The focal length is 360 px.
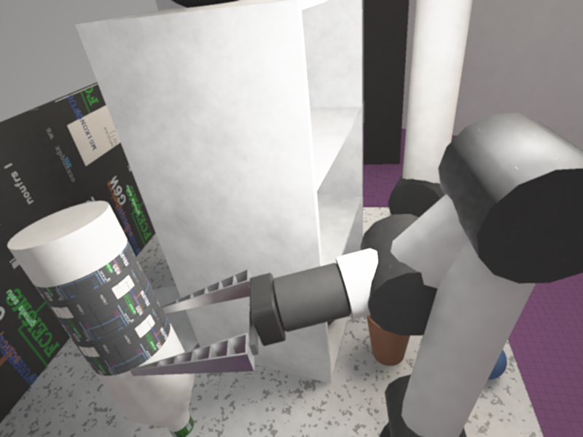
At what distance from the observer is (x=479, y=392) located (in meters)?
0.37

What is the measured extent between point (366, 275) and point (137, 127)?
338 millimetres

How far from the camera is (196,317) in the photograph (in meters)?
0.67

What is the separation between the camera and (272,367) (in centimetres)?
67.7

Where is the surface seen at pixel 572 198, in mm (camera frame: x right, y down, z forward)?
(168, -12, 218)

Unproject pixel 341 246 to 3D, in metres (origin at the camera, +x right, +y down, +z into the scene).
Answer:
(0.088, 0.049, 0.641)

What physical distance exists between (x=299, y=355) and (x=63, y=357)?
1.661 feet

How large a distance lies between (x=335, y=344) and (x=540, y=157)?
557 millimetres

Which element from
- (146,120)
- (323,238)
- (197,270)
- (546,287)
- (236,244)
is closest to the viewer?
(146,120)

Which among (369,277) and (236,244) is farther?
(236,244)

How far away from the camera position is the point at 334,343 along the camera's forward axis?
70.2 cm

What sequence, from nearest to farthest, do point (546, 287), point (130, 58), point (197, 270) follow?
point (130, 58)
point (197, 270)
point (546, 287)

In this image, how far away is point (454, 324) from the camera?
322 mm

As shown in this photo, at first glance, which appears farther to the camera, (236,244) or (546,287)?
(546,287)

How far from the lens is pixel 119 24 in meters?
0.39

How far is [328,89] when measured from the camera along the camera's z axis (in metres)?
0.67

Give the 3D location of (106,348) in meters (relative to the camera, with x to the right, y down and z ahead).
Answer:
(-0.179, 0.126, 0.352)

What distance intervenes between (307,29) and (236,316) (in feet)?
1.67

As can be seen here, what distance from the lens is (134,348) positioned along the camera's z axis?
364 millimetres

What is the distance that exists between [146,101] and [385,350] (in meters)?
0.54

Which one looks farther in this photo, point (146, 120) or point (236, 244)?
point (236, 244)

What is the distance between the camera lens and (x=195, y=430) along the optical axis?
23.64 inches

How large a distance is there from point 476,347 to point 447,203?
13.3 centimetres
